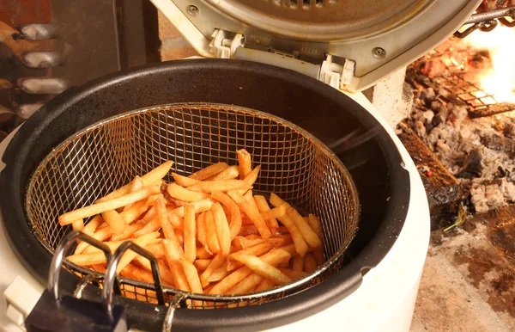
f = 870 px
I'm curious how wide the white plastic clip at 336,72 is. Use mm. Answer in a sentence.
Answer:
The physical width of the white plastic clip at 336,72 comes out to 22mm.
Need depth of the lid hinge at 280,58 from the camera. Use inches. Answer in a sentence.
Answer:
Seen from the camera, the lid hinge at 280,58 lies at a depth of 23.5in.
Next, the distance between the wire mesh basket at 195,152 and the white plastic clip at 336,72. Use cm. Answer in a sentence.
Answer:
From the wire mesh basket at 195,152 to the white plastic clip at 336,72 it is 12.5cm.
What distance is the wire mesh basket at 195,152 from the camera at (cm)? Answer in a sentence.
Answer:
The distance between the lens and the wire mesh basket at 195,152 is 64.0cm.
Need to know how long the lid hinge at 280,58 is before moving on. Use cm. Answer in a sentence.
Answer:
The estimated length of the lid hinge at 280,58 is 9.9cm.
